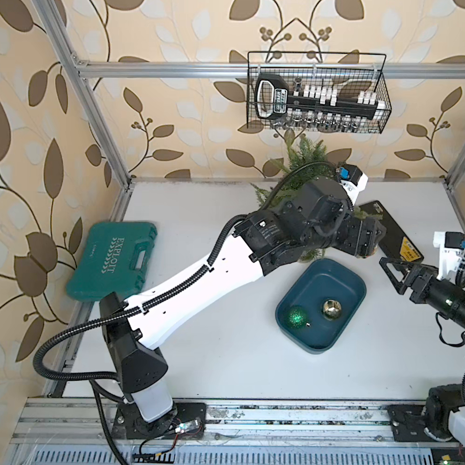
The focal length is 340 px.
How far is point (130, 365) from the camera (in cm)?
40.8
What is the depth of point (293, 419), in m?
0.76
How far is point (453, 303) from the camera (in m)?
0.59
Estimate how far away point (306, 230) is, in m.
0.49
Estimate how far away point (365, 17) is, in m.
0.85
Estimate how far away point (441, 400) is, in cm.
66.1
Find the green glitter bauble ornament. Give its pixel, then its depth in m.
(297, 317), 0.861 m
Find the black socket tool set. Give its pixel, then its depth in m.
(277, 98), 0.859 m
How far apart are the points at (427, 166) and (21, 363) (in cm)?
131.0
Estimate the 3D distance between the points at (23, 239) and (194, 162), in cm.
57.7
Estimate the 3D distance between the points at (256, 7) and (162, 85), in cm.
34.7
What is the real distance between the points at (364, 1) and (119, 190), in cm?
99.6
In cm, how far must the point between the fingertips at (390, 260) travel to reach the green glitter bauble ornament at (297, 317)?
28.7
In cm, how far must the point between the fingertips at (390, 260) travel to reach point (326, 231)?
23.8
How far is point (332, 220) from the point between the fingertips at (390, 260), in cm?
27.0
